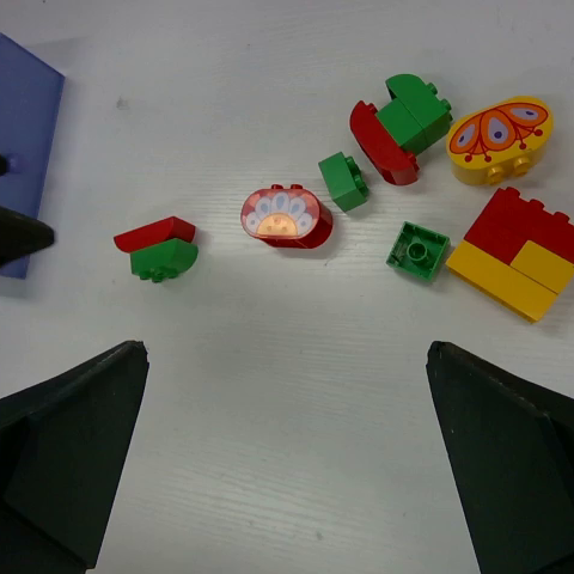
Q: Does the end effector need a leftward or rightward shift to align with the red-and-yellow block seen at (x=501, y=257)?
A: right
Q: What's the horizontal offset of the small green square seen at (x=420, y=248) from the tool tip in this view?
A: right 9.1 centimetres
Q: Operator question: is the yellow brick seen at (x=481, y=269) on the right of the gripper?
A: yes
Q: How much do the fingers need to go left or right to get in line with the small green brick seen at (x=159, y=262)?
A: left 10.1 centimetres
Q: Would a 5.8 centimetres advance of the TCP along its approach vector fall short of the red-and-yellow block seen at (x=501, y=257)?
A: yes
